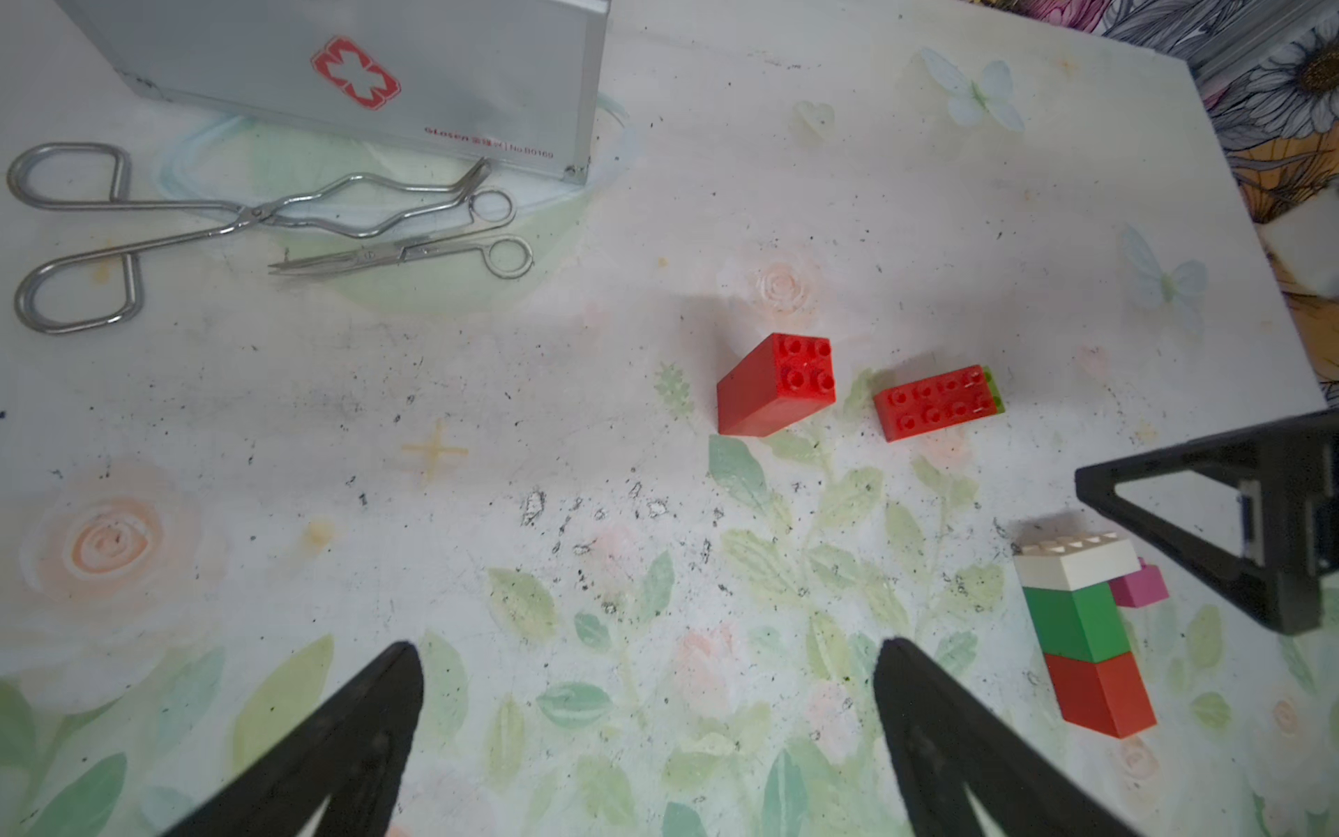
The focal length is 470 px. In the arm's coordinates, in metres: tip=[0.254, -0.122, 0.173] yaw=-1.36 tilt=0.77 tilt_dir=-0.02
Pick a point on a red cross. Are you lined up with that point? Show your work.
Red cross: pixel (356, 72)
Where the gripper would land if lowered vertically: (587, 592)
Offset right in the image ≈ -0.132 m
Offset up in the image ≈ 0.244 m
Image right, in the arm's axes = (cos(yaw), sin(yaw)) = (cos(-1.36), sin(-1.36)) = (0.209, -0.978)
Image up, in the arm's axes = (-sin(yaw), cos(yaw)) = (0.978, 0.209)
Move = offset right · image right + offset up · image up = -0.132 · (0.209, -0.978) + 0.244 · (0.978, 0.209) = (0.211, 0.180) m
Goal = tip + move = (0.254, -0.122) + (0.211, 0.180) = (0.465, 0.058) m
Distance to move = √(0.211² + 0.180²) = 0.277 m
Lined up (within 0.02 m)? 0.277 ≥ 0.02, so no
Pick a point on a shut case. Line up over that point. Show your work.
Shut case: pixel (471, 95)
Where the gripper would land if lowered vertically: (587, 592)
Offset right in the image ≈ -0.075 m
Offset up in the image ≈ 0.242 m
Image right, in the arm's axes = (cos(yaw), sin(yaw)) = (cos(-1.36), sin(-1.36)) = (0.209, -0.978)
Image up, in the arm's axes = (-sin(yaw), cos(yaw)) = (0.978, 0.209)
Move = offset right · image right + offset up · image up = -0.075 · (0.209, -0.978) + 0.242 · (0.978, 0.209) = (0.221, 0.124) m
Goal = tip + move = (0.254, -0.122) + (0.221, 0.124) = (0.475, 0.002) m
Distance to move = √(0.221² + 0.124²) = 0.253 m
Lined up to begin with (within 0.02 m)? 0.253 ≥ 0.02, so no
